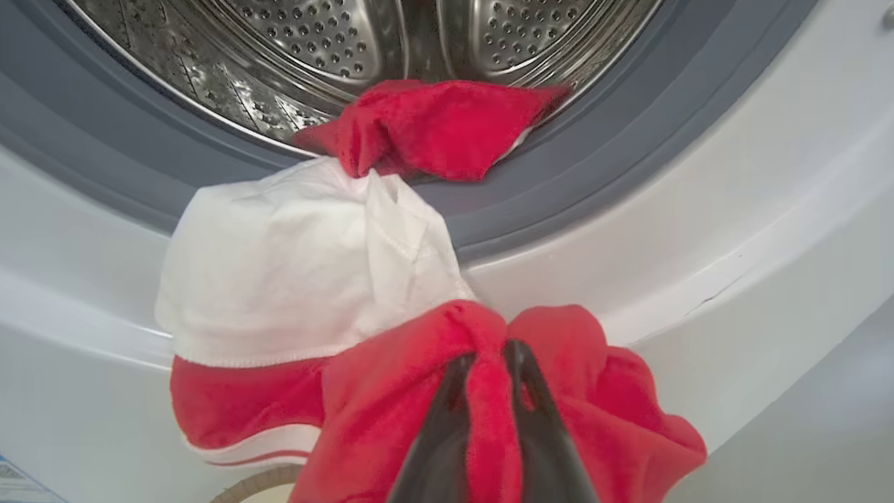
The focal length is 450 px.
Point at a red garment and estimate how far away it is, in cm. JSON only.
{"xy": [439, 130], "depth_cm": 20.9}
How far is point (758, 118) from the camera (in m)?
0.177
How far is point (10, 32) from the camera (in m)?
0.151
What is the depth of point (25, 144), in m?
0.155
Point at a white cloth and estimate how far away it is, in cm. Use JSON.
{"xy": [309, 256], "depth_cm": 19.1}
